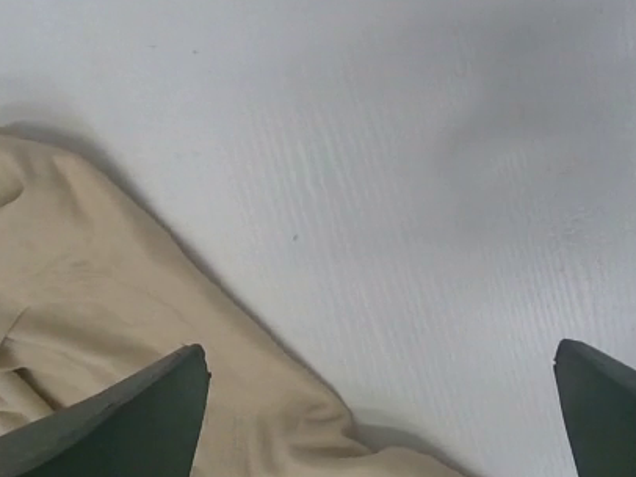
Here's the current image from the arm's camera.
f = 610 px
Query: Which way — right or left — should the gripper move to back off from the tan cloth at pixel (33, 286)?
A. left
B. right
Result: B. right
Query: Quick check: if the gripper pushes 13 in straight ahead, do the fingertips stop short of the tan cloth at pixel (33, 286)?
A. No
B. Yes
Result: A. No
